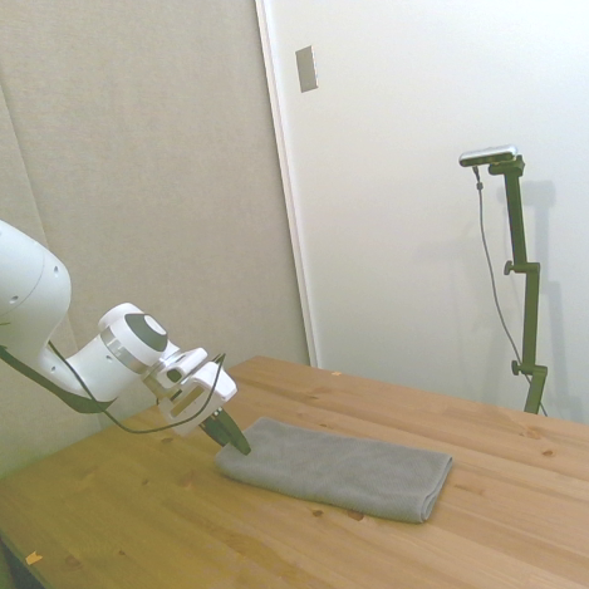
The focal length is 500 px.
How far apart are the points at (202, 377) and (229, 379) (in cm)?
4.7
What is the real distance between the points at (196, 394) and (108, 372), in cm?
16.1
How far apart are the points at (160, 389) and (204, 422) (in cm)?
10.5
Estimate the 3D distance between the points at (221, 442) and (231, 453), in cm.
2.8
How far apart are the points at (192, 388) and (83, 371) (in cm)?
18.1
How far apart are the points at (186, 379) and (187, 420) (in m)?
0.113
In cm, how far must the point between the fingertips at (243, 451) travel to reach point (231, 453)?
2.2
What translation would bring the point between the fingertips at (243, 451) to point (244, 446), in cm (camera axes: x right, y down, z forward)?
0.6, -1.5, -2.0
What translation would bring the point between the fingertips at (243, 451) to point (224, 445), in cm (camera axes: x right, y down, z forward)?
-3.5, -1.2, 0.0
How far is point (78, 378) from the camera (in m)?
0.757
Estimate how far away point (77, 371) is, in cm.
76.3
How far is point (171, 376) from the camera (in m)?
0.852
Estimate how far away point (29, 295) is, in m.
0.571
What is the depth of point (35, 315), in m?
0.594
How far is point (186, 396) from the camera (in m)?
0.891
